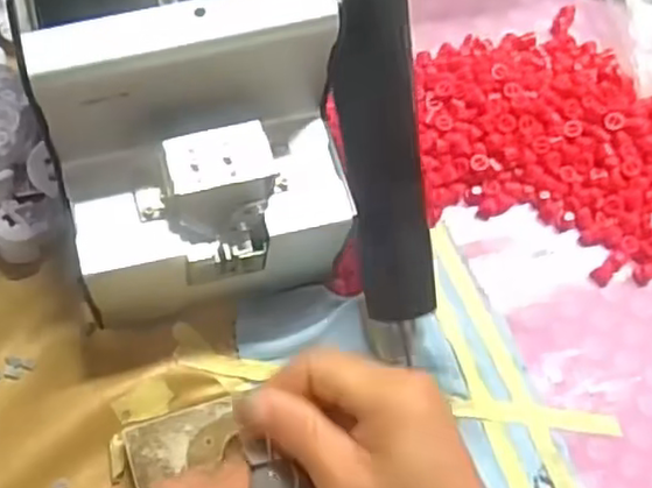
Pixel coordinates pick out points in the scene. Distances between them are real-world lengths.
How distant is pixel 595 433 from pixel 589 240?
0.107 metres

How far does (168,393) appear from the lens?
37.4cm

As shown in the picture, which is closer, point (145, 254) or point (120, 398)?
point (145, 254)

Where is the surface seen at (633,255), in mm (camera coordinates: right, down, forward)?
(160, 8, 445)

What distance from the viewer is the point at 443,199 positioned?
44.2 centimetres

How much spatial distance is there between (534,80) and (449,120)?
2.31 inches

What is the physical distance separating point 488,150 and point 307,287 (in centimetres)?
13.0

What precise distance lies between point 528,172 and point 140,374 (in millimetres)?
241

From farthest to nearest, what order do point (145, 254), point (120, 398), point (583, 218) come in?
point (583, 218) → point (120, 398) → point (145, 254)

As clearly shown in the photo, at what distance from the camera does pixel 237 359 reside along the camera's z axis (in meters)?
0.390

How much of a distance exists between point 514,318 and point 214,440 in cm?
17.4

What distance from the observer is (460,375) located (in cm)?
40.2

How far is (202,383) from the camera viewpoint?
0.380 metres

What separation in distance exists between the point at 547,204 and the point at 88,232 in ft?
0.844

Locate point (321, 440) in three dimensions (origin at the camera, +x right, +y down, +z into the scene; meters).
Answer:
(-0.003, 0.074, 0.288)

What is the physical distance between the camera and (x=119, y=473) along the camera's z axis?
35.6 cm

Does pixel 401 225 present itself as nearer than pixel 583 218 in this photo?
Yes

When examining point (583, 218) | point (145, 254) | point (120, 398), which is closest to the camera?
point (145, 254)

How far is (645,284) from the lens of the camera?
0.445 m

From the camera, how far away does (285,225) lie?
14.01 inches

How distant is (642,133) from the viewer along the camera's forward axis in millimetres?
468

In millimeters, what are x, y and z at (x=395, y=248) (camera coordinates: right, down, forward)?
(31, 3, 379)
